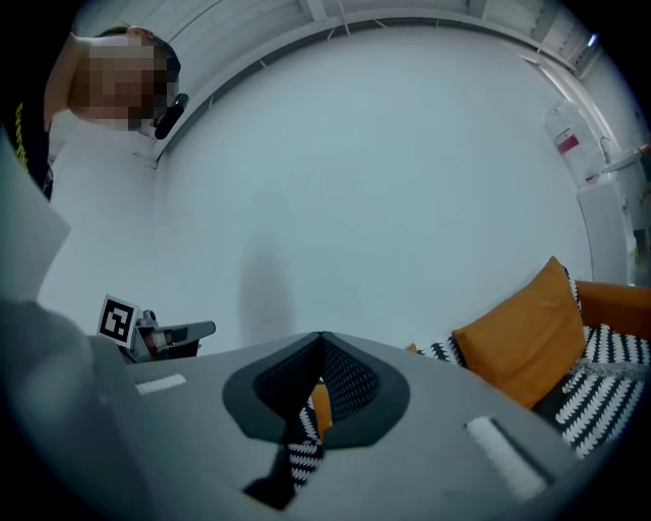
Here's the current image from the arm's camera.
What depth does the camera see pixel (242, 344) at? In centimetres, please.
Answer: 64.7cm
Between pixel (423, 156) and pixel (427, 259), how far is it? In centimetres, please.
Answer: 37.8cm
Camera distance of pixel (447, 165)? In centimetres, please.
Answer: 42.0cm
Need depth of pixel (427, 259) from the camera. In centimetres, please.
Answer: 44.6cm
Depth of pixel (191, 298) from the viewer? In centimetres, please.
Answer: 75.4cm
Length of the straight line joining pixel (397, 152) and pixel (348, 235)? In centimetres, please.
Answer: 36.7cm
